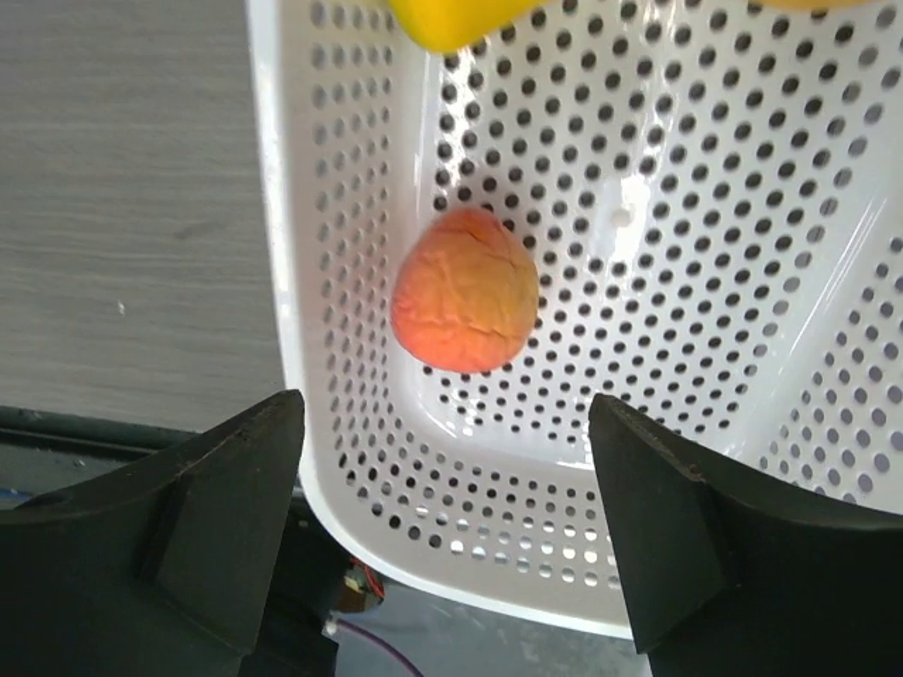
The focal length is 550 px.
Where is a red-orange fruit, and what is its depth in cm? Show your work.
Position in the image: (466, 292)
Edge pixels: (429, 365), (505, 227)
Size in the image = sqrt((505 - 429)^2 + (365 - 227)^2) = 158 px
Physical size ≈ 6.5 cm
Depth = focal length * physical size / size in the image = 550 * 6.5 / 158 = 22.6 cm
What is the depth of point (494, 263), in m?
0.216
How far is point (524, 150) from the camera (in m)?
0.236
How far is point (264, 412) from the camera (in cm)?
12.3
